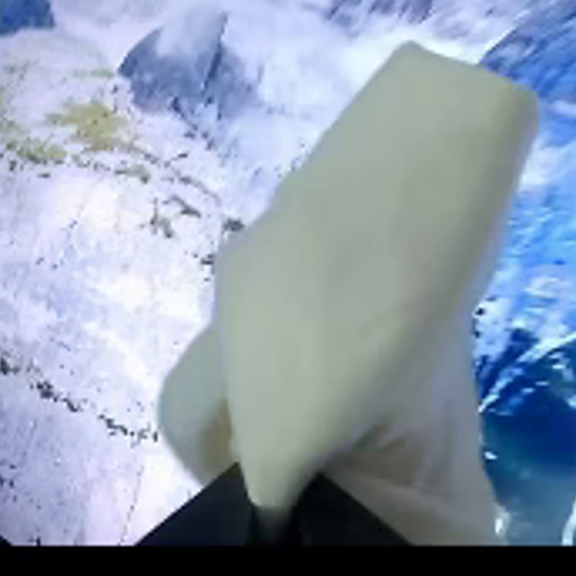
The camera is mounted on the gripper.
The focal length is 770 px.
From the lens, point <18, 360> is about 0.613 meters away.
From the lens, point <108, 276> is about 0.577 meters away.
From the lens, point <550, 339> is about 0.427 meters away.
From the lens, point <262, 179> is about 0.523 meters away.
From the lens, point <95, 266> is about 0.584 meters away.
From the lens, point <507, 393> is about 0.434 meters away.
